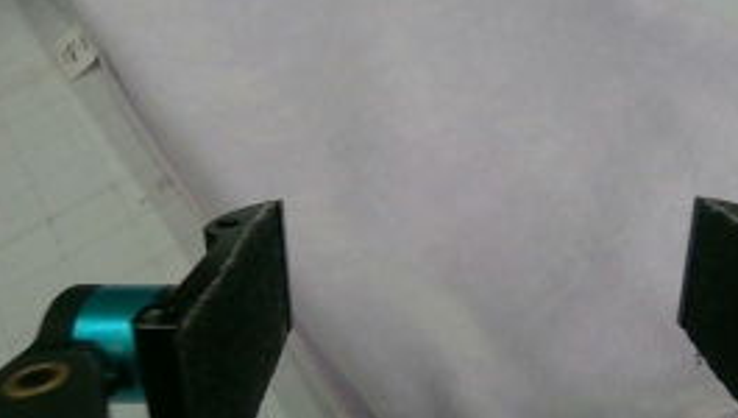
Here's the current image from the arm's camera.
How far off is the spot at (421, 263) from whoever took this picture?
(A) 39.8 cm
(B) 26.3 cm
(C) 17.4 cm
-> C
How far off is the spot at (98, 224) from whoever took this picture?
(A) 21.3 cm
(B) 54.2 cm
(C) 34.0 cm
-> A
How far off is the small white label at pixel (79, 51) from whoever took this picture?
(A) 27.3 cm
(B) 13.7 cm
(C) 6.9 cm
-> A
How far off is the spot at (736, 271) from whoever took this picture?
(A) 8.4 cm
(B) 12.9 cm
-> A
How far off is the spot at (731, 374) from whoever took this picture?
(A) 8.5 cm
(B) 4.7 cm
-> A
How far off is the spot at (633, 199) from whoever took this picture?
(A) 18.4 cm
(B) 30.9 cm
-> A
